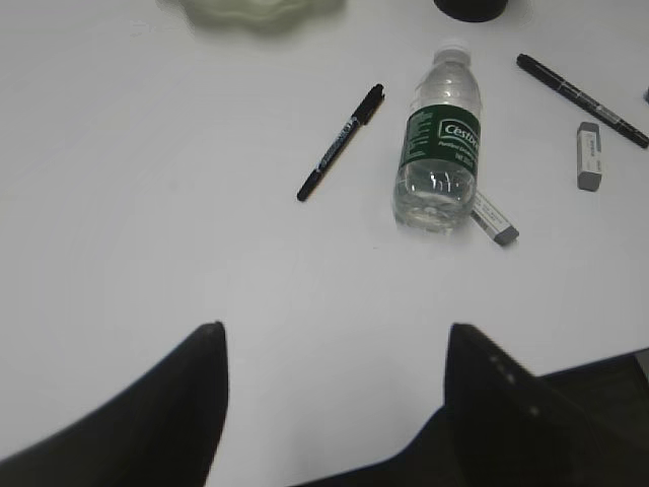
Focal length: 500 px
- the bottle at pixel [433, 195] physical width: 56 millimetres
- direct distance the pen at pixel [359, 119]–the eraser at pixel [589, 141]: 197 millimetres
